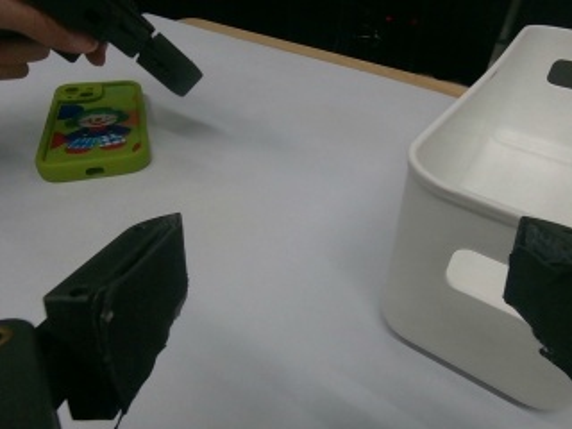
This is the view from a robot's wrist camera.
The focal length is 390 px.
How far away from the viewer does the phone seen at (95, 131) sit?
Roughly 315 mm
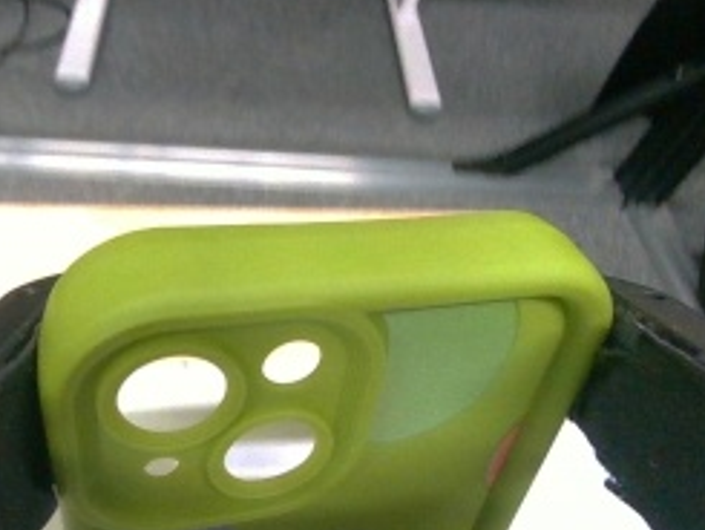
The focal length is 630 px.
How far away from the viewer does the lime-green phone case seen at (309, 364) sit?
Roughly 75 mm
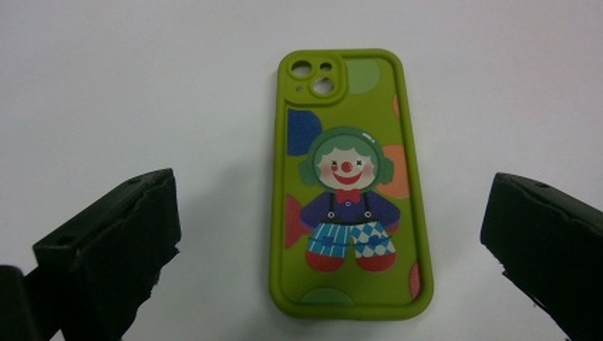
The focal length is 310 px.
How far away from the viewer does the case seen at (347, 185) sit?
Roughly 158 mm
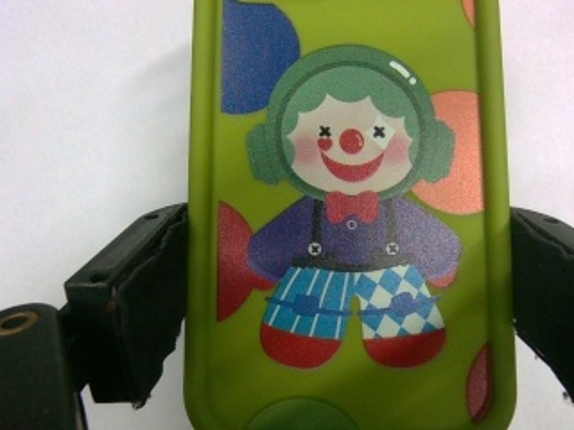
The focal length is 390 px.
How far away from the viewer does the surface at (255, 20) sit?
Roughly 87 mm
